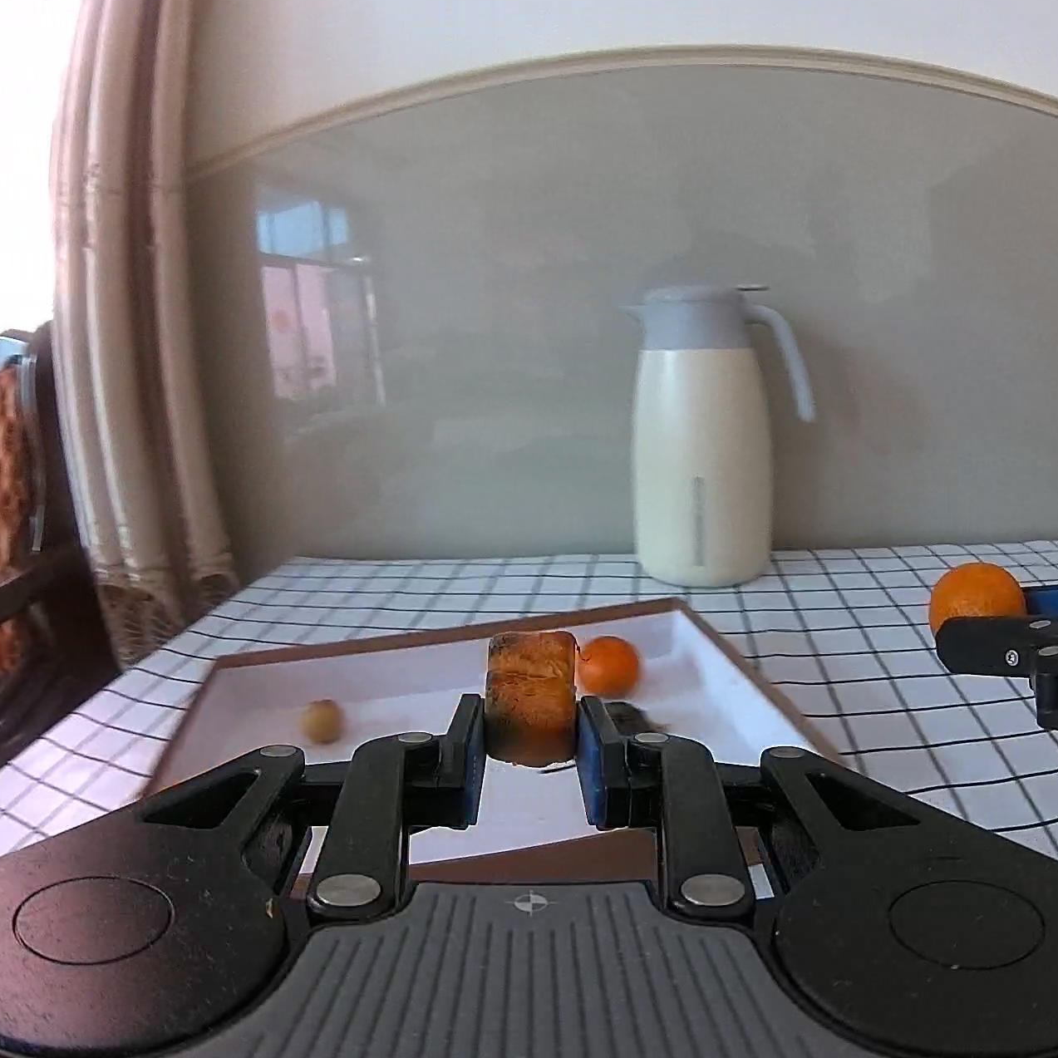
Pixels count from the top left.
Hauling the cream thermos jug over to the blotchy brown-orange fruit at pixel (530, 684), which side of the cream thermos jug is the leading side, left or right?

left

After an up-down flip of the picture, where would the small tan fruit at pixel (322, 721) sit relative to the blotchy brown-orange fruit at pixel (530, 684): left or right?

left

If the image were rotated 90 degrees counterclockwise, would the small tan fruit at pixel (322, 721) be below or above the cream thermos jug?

below

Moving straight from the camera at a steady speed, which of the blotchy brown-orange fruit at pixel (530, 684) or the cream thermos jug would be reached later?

the cream thermos jug

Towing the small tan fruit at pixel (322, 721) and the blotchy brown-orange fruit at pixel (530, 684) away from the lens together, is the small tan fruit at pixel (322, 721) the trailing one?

no

